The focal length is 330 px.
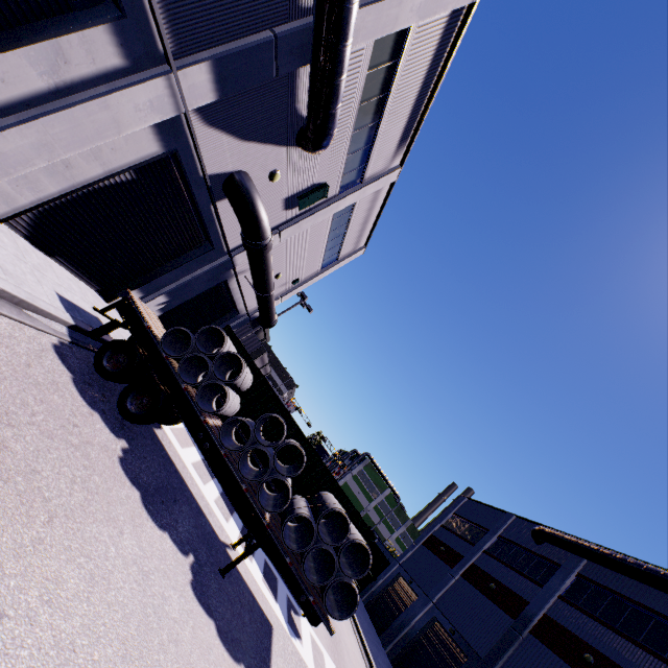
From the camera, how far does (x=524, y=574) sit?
76.2 ft

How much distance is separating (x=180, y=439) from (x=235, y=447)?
3499mm

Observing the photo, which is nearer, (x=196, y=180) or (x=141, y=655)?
(x=141, y=655)

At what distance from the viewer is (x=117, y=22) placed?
5984 mm

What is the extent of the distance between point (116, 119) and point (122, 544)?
8.21 meters

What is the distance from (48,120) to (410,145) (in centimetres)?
1416

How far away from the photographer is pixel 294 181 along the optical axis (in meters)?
13.1

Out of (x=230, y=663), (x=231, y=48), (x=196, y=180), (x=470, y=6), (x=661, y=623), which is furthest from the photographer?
(x=661, y=623)

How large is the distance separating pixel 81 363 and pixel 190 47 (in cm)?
743

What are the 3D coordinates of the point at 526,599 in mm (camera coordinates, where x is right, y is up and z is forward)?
(12369, -17062, 21453)

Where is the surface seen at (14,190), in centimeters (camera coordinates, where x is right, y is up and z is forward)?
(-695, 312, 726)

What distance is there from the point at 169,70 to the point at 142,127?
1374 millimetres

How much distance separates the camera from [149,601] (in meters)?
5.06

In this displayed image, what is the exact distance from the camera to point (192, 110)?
8188 millimetres

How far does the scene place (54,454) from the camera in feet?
16.8

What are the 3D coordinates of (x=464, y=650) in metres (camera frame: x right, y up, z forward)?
(8.26, -19.98, 21.06)

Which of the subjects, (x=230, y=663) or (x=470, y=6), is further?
(x=470, y=6)

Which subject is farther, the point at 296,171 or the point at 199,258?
the point at 199,258

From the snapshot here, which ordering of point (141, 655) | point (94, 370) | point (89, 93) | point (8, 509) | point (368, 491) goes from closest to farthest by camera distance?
point (8, 509)
point (141, 655)
point (89, 93)
point (94, 370)
point (368, 491)

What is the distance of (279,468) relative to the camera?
8969mm

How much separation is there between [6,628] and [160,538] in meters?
3.59

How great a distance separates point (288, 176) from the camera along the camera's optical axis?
1266 centimetres

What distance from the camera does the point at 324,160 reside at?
13141mm
